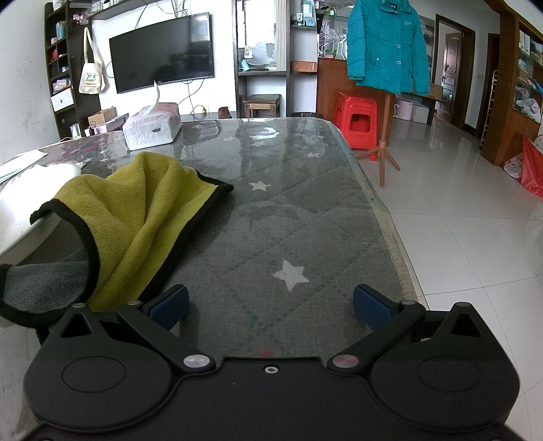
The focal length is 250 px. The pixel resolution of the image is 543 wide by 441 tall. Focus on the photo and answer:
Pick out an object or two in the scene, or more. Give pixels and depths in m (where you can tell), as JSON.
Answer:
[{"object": "tissue pack", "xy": [153, 127], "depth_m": 0.367}, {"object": "white bowl", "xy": [17, 210]}]

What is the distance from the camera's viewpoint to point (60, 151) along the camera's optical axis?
0.449 metres

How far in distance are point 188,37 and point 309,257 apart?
2318 millimetres

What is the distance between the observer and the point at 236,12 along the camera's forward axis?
50.75 inches

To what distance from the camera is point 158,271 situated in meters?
0.159

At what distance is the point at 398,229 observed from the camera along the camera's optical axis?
1269 millimetres

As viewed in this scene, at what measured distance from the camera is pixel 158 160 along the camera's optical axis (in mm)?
200

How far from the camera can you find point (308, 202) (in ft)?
0.763

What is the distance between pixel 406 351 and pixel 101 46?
9.637 ft

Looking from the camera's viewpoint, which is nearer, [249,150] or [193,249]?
[193,249]

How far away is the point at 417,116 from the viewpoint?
311.3cm

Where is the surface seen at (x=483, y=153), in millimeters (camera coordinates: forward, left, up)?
(2343, -2753, 915)

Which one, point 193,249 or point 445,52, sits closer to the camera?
point 193,249

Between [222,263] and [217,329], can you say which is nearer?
[217,329]

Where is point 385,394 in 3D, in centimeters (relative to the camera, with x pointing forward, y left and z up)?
(4.1, -2.4, -3.6)

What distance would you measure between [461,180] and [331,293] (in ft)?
7.804

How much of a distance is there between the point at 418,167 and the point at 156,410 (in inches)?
93.25

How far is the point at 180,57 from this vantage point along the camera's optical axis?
1.767m
